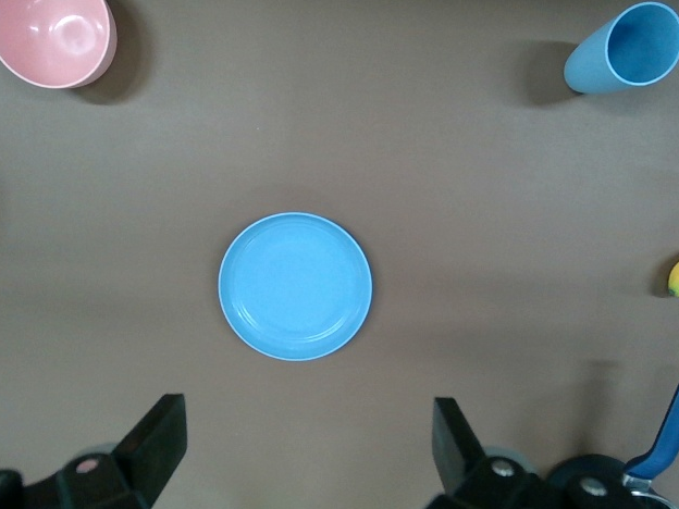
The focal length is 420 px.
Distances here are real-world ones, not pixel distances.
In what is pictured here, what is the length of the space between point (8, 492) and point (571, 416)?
680mm

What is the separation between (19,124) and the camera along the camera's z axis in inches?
20.80

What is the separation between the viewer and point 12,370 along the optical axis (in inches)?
23.25

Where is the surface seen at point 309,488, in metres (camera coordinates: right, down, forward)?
(-0.045, 0.352, 0.628)

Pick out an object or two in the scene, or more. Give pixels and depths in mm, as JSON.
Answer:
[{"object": "blue cup", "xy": [624, 48], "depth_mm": 491}, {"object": "pink bowl", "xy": [50, 36], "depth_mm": 498}, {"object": "blue plate", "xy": [296, 286], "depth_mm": 562}]

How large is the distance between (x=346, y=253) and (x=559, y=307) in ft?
0.99

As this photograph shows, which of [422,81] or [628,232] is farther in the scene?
[628,232]

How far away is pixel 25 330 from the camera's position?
57.9 cm

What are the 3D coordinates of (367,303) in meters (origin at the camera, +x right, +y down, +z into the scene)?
(0.037, 0.065, 0.554)

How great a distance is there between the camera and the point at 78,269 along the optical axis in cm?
56.3

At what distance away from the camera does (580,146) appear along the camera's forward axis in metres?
0.53

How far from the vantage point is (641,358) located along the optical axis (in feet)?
1.93

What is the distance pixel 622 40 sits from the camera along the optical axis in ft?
1.60

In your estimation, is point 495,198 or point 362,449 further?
point 362,449

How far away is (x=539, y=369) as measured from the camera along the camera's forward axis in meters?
0.59

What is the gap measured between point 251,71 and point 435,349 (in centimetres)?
43.8

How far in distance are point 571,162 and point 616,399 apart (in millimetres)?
349

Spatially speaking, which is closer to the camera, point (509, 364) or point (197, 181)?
point (197, 181)
